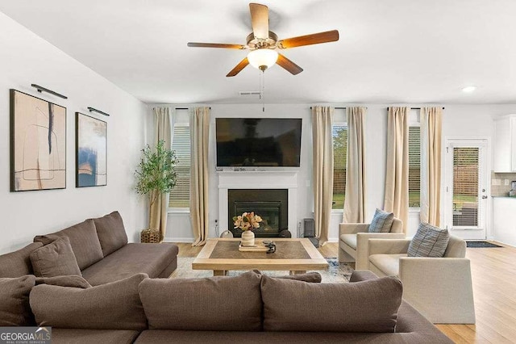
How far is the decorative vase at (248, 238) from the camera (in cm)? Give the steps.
Endpoints: (247, 230), (247, 246)
Actual size: about 19.9 cm
Size in pixels = 246 - 230 = 16 px
Focal length: about 320 px
Depth = focal length * actual size / size in pixels = 320 * 19.9 / 16 = 398.0 cm
